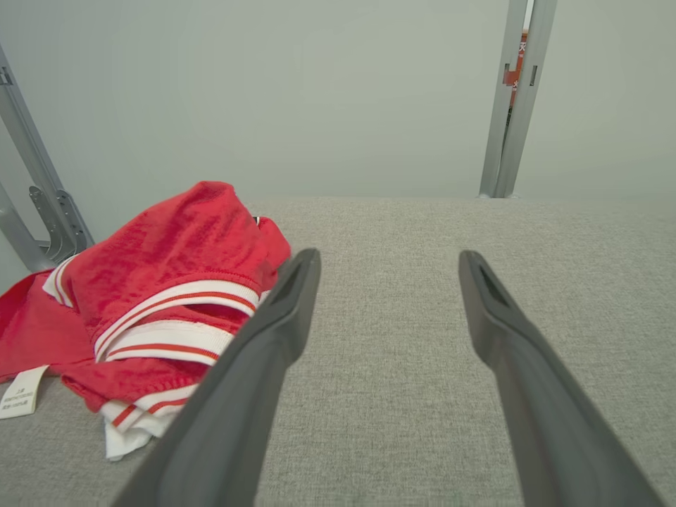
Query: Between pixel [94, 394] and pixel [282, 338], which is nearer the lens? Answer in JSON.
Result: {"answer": "pixel [282, 338]"}
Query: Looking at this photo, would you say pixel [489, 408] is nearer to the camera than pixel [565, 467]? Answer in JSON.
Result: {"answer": false}
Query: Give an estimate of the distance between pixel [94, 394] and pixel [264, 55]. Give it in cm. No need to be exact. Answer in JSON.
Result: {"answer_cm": 62}
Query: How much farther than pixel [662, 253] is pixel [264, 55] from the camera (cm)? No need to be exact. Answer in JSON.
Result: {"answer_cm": 34}
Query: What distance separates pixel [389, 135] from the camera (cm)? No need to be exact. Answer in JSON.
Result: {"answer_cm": 69}
